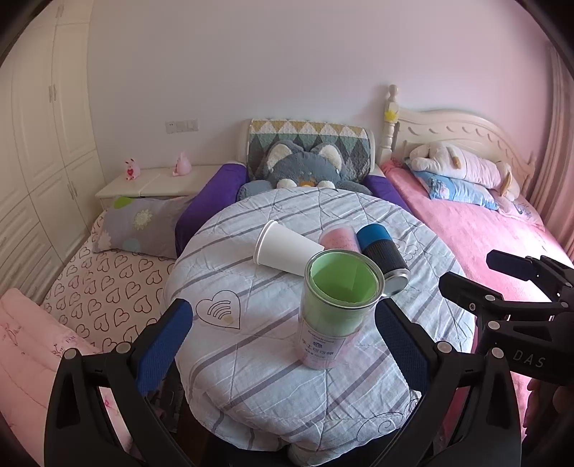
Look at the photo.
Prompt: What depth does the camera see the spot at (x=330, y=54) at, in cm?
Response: approximately 91.5 centimeters

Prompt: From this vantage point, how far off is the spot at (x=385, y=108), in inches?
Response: approximately 41.2 inches

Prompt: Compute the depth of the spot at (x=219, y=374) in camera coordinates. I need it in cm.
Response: approximately 21.7 centimeters

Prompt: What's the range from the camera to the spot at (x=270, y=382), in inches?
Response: approximately 8.3 inches

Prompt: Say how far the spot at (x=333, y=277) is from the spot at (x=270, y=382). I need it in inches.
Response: approximately 5.5 inches

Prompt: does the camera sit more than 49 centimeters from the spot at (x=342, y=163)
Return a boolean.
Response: true

